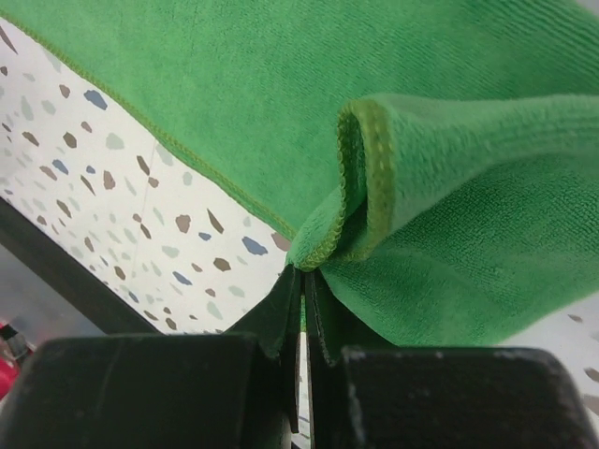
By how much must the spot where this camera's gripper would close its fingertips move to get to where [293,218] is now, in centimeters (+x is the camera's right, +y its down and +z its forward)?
(-0.6, -2.4, 4.4)

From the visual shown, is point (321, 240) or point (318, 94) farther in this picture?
point (318, 94)

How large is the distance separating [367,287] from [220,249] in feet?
0.427

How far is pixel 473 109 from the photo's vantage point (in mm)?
103

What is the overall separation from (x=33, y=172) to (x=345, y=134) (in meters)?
0.341

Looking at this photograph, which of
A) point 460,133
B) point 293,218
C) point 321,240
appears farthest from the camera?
point 293,218

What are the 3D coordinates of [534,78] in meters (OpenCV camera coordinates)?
(0.070, -0.047, 0.112)

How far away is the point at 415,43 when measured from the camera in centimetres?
12.1

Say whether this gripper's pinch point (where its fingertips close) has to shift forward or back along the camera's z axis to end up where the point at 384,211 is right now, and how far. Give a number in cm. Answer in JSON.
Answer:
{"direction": "back", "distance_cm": 4.6}

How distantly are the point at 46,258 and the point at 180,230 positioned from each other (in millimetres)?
269

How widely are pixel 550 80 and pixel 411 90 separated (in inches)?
1.66

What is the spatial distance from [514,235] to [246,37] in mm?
130

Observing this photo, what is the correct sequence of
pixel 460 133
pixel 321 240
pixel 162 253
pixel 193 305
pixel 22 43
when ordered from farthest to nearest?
pixel 193 305 > pixel 162 253 > pixel 22 43 > pixel 321 240 > pixel 460 133

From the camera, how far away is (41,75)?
24.1cm

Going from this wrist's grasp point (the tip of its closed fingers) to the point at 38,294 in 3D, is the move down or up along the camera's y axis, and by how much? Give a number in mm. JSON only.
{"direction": "down", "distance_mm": 74}

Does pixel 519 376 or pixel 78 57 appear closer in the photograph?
pixel 519 376

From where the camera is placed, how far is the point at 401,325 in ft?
0.524

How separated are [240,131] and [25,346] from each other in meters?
0.922

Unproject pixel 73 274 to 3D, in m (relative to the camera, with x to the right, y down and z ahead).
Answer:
(-0.265, 0.050, 0.413)

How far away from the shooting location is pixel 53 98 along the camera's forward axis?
0.815 feet

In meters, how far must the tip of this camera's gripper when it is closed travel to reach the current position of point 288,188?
0.052

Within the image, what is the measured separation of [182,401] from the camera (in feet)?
0.100

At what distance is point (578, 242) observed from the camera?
0.124 metres

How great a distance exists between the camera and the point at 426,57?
0.122 m

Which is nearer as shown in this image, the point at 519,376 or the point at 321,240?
the point at 519,376

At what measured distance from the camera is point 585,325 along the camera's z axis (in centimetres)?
15.4

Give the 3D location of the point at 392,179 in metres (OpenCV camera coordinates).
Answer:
(0.022, -0.013, 0.096)
